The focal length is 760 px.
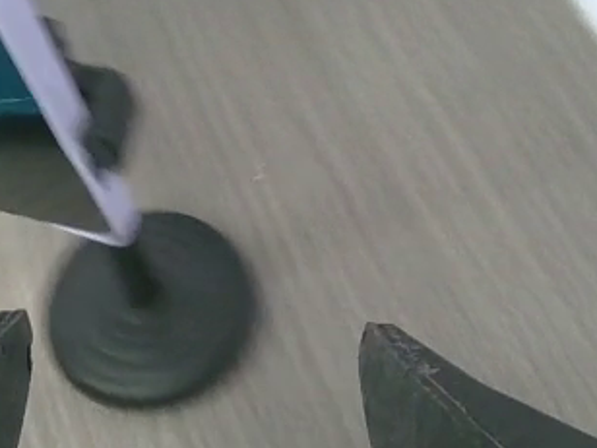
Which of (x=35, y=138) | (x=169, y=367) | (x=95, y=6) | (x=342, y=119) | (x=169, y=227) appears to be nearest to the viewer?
(x=35, y=138)

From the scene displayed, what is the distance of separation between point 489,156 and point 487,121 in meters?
0.024

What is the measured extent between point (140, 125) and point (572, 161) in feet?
0.824

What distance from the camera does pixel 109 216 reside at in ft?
0.794

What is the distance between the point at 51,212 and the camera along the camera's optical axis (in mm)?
249

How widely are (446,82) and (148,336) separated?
236 millimetres

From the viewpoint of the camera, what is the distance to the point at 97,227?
25.2cm

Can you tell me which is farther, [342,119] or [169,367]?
[342,119]

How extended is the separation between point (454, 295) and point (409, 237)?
40mm

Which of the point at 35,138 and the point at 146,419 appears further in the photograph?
the point at 146,419

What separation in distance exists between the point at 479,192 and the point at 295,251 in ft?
0.358

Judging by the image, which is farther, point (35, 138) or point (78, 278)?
point (78, 278)

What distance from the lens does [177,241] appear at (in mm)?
411

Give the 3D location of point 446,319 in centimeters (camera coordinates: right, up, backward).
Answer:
(7.7, -5.0, -41.0)

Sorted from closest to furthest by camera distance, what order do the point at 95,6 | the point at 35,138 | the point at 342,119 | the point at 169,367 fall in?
the point at 35,138 → the point at 169,367 → the point at 342,119 → the point at 95,6

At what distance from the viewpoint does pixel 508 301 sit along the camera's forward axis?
0.414 m

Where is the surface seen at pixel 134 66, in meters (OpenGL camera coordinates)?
(-0.104, 0.099, -0.474)

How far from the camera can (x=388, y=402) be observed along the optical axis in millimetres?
127

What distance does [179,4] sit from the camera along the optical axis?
1.625 feet

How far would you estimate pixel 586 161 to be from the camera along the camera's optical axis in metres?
0.451

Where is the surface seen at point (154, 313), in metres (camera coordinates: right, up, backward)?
(-0.075, -0.046, -0.388)

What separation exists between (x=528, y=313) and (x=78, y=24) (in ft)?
1.071

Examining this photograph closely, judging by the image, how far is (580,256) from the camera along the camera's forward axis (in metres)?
0.426
